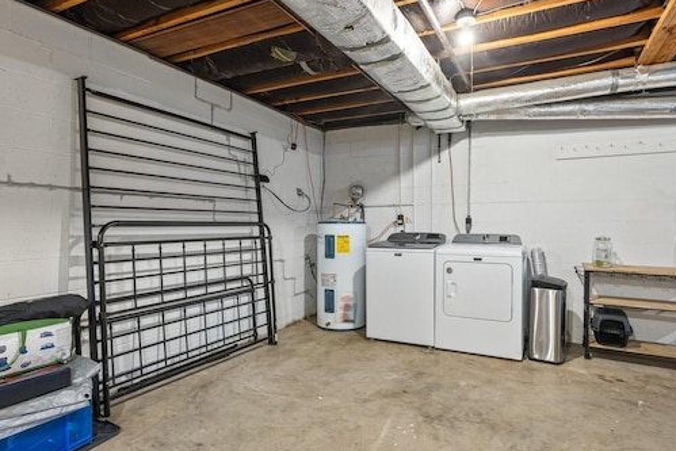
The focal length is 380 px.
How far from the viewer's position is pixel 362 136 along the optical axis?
4.53 meters

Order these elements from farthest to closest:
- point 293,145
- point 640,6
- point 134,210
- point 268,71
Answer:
point 293,145
point 268,71
point 134,210
point 640,6

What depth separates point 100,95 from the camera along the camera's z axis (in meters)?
2.53

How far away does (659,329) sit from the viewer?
3037 millimetres

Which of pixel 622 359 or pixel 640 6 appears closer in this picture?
pixel 640 6

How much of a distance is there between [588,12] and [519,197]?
1808 millimetres

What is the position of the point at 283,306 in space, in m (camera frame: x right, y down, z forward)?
(-0.56, 0.87, 4.08)

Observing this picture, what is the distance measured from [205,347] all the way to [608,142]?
12.7 ft

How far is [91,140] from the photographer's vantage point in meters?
2.51

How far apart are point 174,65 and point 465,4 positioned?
2173 millimetres

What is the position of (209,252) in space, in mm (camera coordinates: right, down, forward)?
(-1027, 225, 3168)

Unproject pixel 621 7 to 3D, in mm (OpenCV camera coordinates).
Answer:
(1580, -1212, 2025)

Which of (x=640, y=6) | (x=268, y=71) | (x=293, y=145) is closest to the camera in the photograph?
(x=640, y=6)

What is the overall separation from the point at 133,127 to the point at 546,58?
116 inches

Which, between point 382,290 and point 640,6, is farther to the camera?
point 382,290

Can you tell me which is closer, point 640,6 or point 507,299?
point 640,6

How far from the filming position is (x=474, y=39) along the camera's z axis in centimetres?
249

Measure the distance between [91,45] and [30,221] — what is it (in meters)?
1.15

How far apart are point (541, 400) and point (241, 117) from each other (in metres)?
3.31

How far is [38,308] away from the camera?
1975 millimetres

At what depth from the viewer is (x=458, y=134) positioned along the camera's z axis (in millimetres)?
3923

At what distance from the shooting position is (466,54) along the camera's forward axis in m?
2.75

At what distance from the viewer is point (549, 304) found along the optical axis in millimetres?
2860
